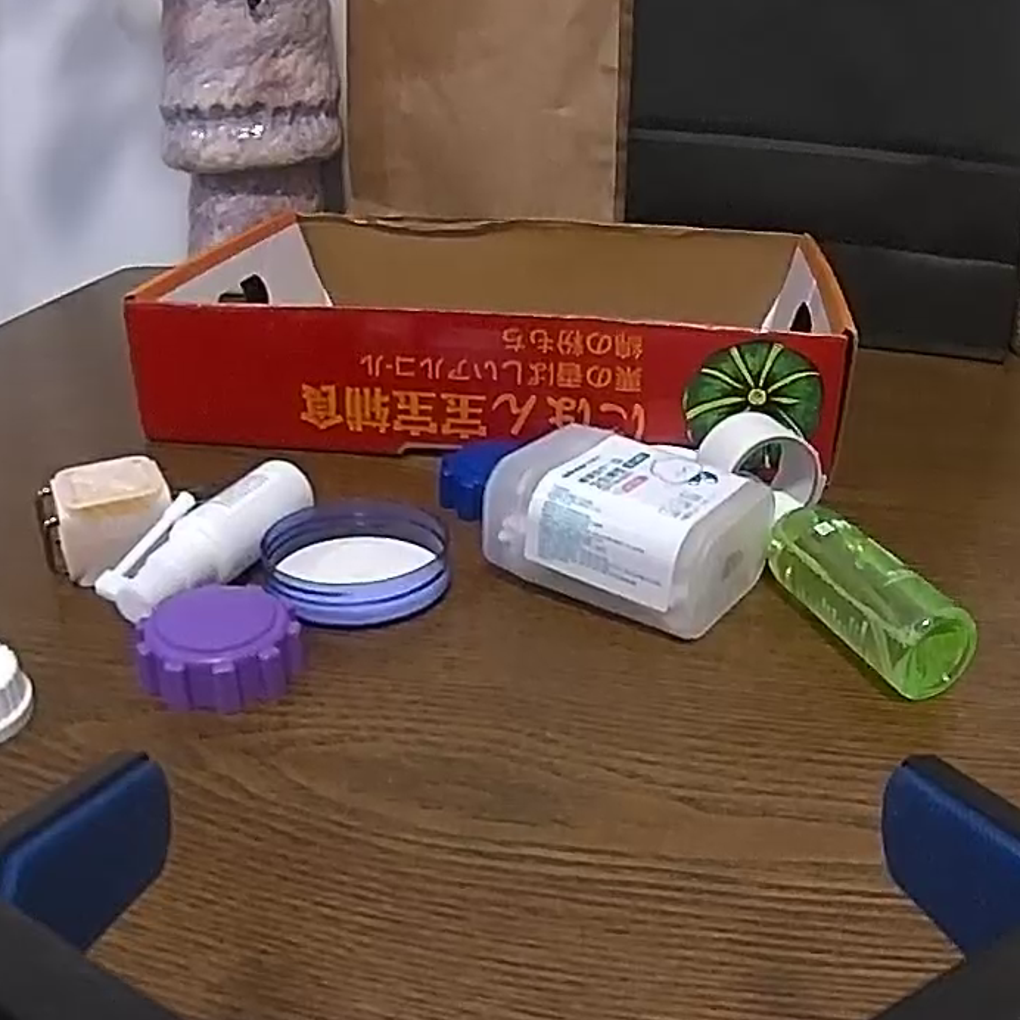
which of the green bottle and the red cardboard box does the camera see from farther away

the red cardboard box

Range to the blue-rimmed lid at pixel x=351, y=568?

around 39.9 cm

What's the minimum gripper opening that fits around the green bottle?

around 3.2 cm

